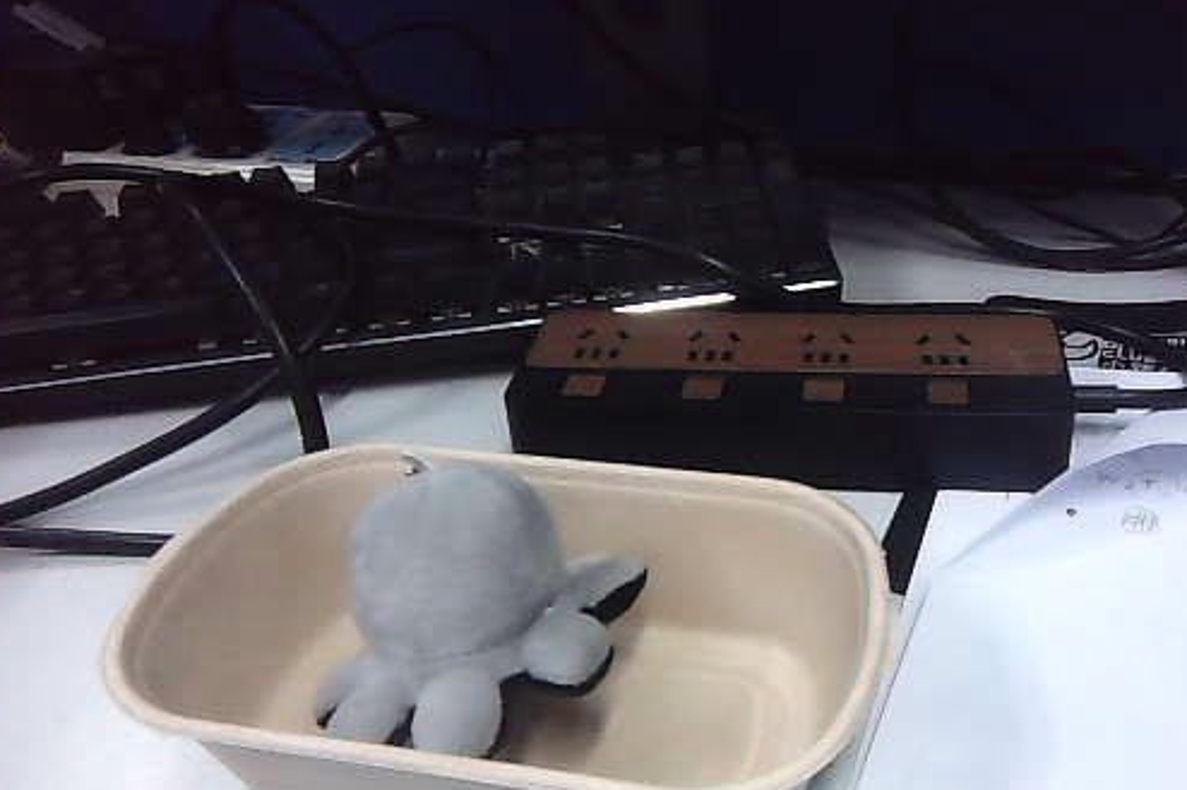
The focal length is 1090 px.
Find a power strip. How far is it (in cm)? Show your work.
Location: (849, 399)
Endpoints: (505, 398), (1070, 398)
Span in the image = 1070 - 505 = 565 px
Real span ≈ 19.2 cm
Depth = focal length × real span / span in the image = 1090 × 19.2 / 565 = 37.0 cm
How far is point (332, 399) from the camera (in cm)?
43.3
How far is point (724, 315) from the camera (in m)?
0.42
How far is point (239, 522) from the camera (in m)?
0.30
